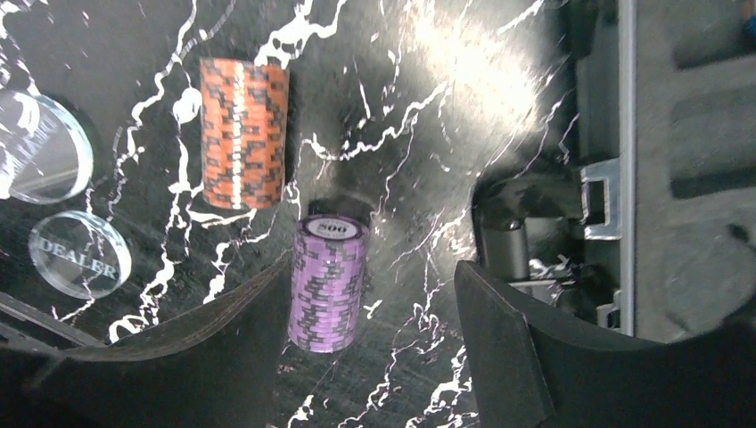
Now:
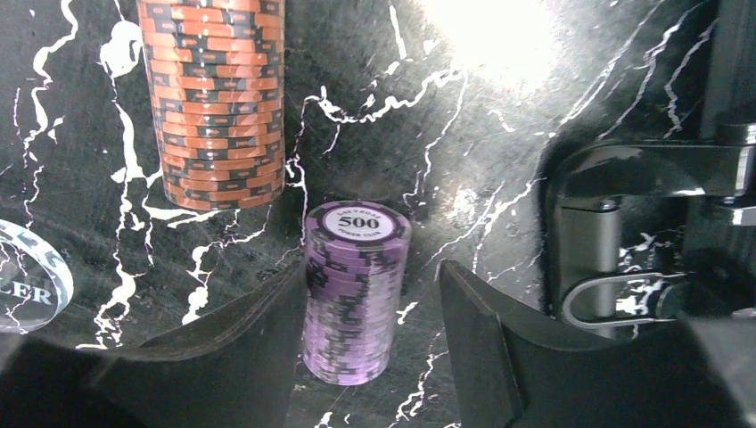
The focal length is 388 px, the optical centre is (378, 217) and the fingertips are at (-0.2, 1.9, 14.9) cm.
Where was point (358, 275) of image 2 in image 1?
[325, 261]
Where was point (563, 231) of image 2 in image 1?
[487, 245]
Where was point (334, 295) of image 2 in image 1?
[309, 276]
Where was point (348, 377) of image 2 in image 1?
[317, 345]
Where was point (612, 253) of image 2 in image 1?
[522, 264]
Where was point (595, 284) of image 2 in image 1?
[515, 288]
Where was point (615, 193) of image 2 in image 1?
[515, 215]
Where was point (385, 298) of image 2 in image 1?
[346, 282]
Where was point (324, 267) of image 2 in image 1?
[303, 255]
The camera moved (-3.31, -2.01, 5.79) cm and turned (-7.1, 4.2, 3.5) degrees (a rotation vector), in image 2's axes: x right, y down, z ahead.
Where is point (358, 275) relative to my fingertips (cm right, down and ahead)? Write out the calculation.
Match in image 1: (325, 261)
Lens distortion: small
Corrected for the turn = (325, 261) rotated by (7.1, -4.2, -3.5) degrees = (297, 217)
Shift in x = 297 - 358 = -61 px
Pixels from centre = 297 - 378 = -81 px
Depth = (focal length * move right - pixels from centre * move ahead) / shift = (388 * (-3.31) - (-81) * 5.79) / (-61) = (-1284.28 - (-468.99)) / (-61) = -815.29 / (-61) = 13.4 cm
Right of the camera = (x - centre x) * depth / focal length = (358 - 378) * 13.4 / 388 = -0.7 cm
Down from the camera = (y - centre y) * depth / focal length = (275 - 217) * 13.4 / 388 = 2.0 cm
From the fingertips = (right, down, depth) - fingertips = (-0.7, 2.0, 13.4) - (-0.2, 1.9, 14.9) = (-0.5, 0.1, -1.5) cm
Between the fingers? maybe
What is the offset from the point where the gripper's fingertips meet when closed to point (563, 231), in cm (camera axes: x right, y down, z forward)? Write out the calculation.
Match in image 1: (487, 245)
Lens distortion: small
Corrected for the turn = (487, 245) rotated by (7.1, -4.2, -3.5) degrees = (457, 191)
Shift in x = 457 - 563 = -106 px
Pixels from centre = 457 - 378 = 79 px
Depth = (focal length * move right - pixels from centre * move ahead) / shift = (388 * (-3.31) - 79 * 5.79) / (-106) = (-1284.28 - 457.41) / (-106) = -1741.69 / (-106) = 16.4 cm
Right of the camera = (x - centre x) * depth / focal length = (563 - 378) * 16.4 / 388 = 7.8 cm
Down from the camera = (y - centre y) * depth / focal length = (231 - 217) * 16.4 / 388 = 0.6 cm
From the fingertips = (right, down, depth) - fingertips = (7.8, 0.6, 16.4) - (-0.2, 1.9, 14.9) = (8.0, -1.3, 1.5) cm
Between the fingers? no
